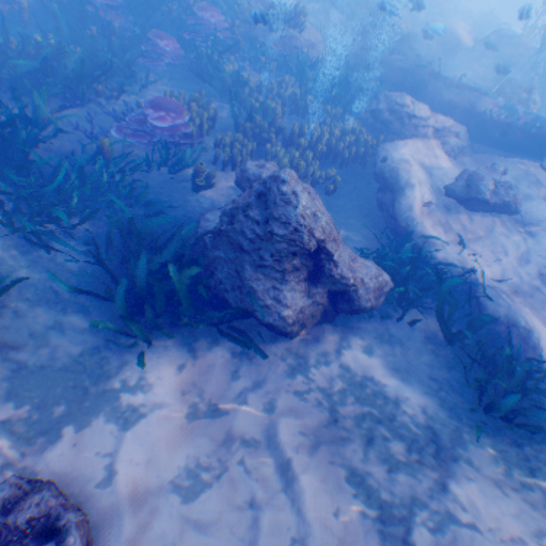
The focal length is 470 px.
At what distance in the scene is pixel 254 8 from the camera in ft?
46.8

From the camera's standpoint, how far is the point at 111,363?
6.20 meters

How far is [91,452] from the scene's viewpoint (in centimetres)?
532

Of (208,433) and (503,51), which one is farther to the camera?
(503,51)

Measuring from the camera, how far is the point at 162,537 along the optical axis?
4.60m

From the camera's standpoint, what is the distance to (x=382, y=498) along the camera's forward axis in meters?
4.79

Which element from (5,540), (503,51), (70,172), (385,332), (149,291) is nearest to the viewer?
(5,540)

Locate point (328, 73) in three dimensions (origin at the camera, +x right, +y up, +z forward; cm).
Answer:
(180, 644, 1425)

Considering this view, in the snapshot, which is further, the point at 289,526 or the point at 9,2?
the point at 9,2

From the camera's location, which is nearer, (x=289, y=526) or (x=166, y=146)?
(x=289, y=526)

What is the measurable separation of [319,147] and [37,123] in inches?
221

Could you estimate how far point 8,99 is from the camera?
31.6 ft

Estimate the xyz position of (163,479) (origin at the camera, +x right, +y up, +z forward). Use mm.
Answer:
(-1068, -2048, 5096)

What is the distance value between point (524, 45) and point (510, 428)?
16817 millimetres

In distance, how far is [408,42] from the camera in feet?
59.5

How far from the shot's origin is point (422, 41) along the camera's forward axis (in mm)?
21149

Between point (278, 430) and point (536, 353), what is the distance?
14.9ft

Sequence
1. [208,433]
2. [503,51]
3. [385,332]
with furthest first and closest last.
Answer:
1. [503,51]
2. [385,332]
3. [208,433]

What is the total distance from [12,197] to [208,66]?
6.28m

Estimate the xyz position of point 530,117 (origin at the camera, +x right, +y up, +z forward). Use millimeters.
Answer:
(6927, 4198, 11507)

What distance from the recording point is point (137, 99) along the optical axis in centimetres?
1004

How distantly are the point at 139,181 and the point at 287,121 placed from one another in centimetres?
491

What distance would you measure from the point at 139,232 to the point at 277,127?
201 inches
